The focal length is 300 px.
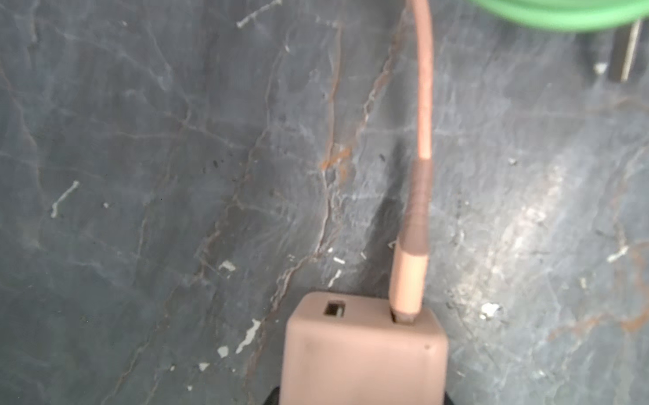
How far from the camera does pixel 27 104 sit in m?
0.108

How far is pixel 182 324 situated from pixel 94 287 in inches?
1.28

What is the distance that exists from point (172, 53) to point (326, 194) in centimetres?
6.0

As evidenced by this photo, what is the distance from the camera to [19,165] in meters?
0.109

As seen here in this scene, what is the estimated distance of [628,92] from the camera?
0.245 feet

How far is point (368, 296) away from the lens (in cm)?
9.0

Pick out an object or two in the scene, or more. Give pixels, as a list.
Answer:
- pink cable (424, 78)
- plug (363, 374)

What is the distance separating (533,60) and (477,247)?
51 millimetres

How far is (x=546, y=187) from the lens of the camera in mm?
79

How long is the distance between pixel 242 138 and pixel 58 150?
61 mm

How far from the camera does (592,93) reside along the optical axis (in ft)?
0.250

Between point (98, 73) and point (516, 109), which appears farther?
point (98, 73)

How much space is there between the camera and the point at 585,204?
0.077 meters

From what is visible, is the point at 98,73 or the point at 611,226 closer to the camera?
the point at 611,226

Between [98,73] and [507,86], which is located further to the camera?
[98,73]

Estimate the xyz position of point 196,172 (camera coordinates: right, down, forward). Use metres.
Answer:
(-0.039, -0.008, 0.099)

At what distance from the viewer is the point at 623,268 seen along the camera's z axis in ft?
0.249

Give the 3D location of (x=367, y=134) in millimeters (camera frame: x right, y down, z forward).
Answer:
(13, -19, 88)
